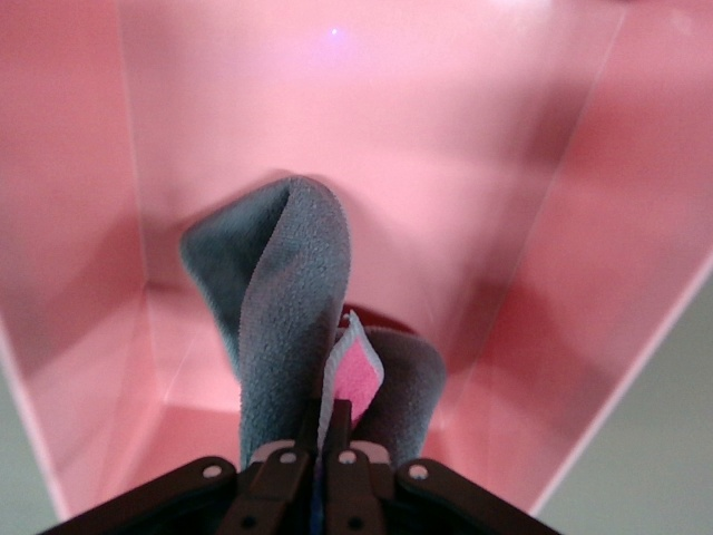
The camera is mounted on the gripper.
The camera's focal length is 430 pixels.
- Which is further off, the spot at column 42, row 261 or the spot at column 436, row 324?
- the spot at column 436, row 324
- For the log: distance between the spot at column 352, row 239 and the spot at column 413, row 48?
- 4.0 inches
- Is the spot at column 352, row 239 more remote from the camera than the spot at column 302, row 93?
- yes
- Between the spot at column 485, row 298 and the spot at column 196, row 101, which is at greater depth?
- the spot at column 485, row 298
